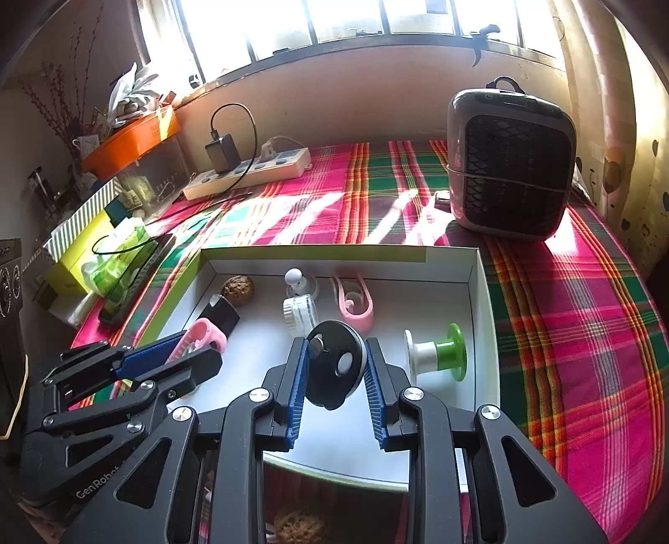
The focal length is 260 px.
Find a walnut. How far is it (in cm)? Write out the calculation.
Pixel: (237, 289)
Edges: (228, 279), (250, 301)
Apparent span = sqrt((250 - 228)^2 + (301 - 279)^2) = 31 px
Real span: about 2.5 cm
Depth = focal length * real span / apparent span = 260 * 2.5 / 31 = 21.0 cm
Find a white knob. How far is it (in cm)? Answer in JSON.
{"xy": [298, 281], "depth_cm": 18.3}
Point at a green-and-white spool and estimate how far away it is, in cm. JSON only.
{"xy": [439, 352], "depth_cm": 12.4}
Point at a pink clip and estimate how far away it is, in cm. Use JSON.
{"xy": [207, 333], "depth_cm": 13.5}
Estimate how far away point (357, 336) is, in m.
0.111
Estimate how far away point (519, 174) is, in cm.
15.1
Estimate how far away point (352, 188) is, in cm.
31.8
